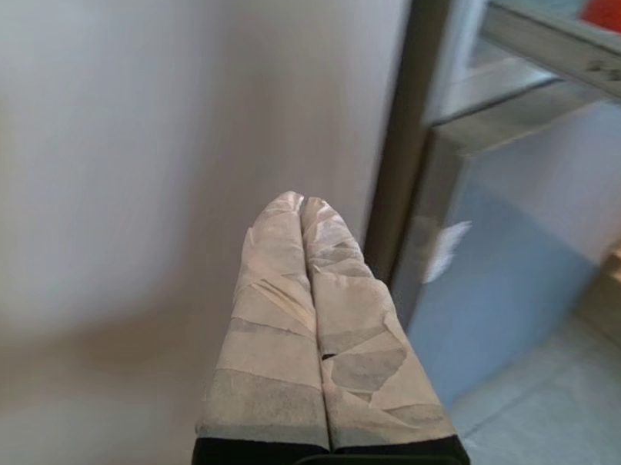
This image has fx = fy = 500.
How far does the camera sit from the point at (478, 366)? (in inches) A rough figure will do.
The depth is 42 inches.
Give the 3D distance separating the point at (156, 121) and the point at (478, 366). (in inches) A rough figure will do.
The distance is about 36 inches.
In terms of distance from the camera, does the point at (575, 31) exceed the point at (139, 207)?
Yes.
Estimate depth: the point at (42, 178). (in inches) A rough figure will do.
It's roughly 13 inches from the lens.
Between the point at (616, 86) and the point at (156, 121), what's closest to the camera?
It looks like the point at (156, 121) is nearer.
